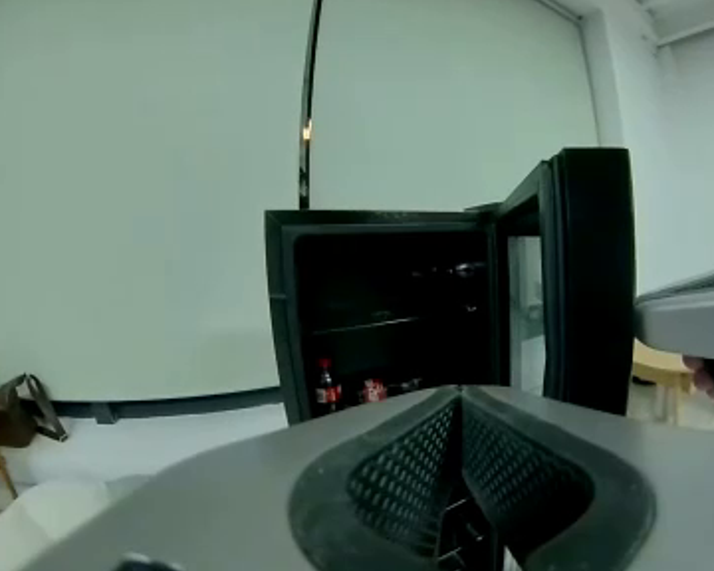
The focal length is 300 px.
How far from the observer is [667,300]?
0.293 ft

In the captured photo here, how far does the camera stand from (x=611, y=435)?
0.055 meters

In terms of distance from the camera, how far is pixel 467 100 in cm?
112.2

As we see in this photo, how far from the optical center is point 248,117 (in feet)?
3.133

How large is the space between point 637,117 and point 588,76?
0.455 metres

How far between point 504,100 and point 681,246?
1.999 meters

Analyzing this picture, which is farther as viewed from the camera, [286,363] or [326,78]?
[326,78]

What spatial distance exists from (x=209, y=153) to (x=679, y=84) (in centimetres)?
325.8

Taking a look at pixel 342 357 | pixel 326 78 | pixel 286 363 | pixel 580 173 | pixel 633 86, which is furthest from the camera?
pixel 633 86

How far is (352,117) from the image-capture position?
104.7 centimetres

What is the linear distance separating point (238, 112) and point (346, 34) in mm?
523

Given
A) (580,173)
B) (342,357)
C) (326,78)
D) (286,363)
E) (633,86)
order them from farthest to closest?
1. (633,86)
2. (326,78)
3. (342,357)
4. (286,363)
5. (580,173)

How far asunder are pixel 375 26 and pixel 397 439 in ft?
4.666

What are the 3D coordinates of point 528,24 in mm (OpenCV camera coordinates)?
(880, -1503, 1128)

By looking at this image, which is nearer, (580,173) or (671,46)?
(580,173)

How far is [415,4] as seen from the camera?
99.6 centimetres

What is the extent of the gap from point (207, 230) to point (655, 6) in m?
3.395

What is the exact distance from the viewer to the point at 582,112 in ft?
4.236

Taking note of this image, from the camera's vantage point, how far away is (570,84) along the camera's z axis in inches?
48.97

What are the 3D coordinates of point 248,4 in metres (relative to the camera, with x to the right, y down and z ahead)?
(-0.479, -0.986, 0.855)

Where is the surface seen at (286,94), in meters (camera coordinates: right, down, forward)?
(-0.284, -0.658, 0.967)

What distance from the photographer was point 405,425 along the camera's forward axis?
89 millimetres

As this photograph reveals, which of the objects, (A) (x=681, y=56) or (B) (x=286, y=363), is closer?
(B) (x=286, y=363)
